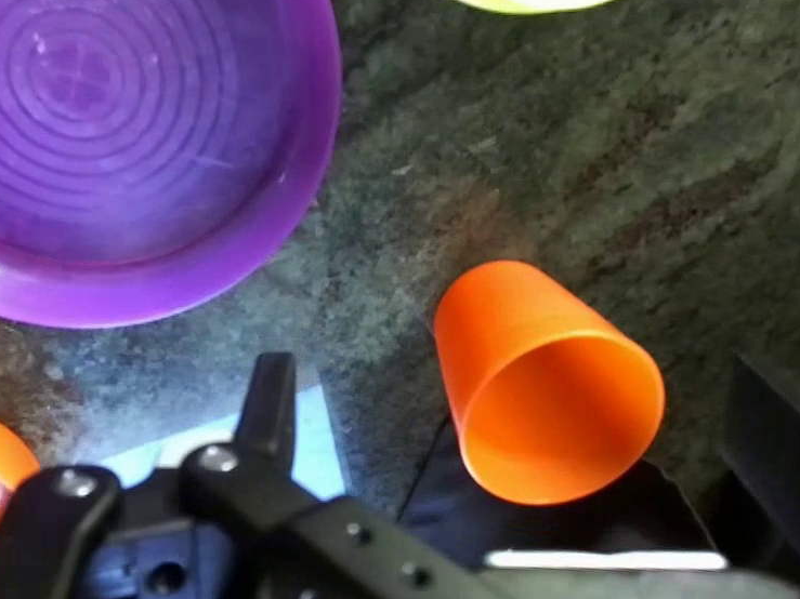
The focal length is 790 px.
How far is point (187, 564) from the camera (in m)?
0.11
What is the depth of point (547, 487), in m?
0.31
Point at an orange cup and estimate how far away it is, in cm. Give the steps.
Location: (555, 385)
Edge pixels: (435, 318), (628, 469)
Apparent size = sqrt((628 - 435)**2 + (469 - 318)**2) = 245 px
Physical size ~ 9.7 cm
Depth = focal length * physical size / apparent size = 790 * 9.7 / 245 = 31.3 cm
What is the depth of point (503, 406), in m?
0.34
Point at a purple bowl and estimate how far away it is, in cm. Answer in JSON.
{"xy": [51, 74], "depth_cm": 28.0}
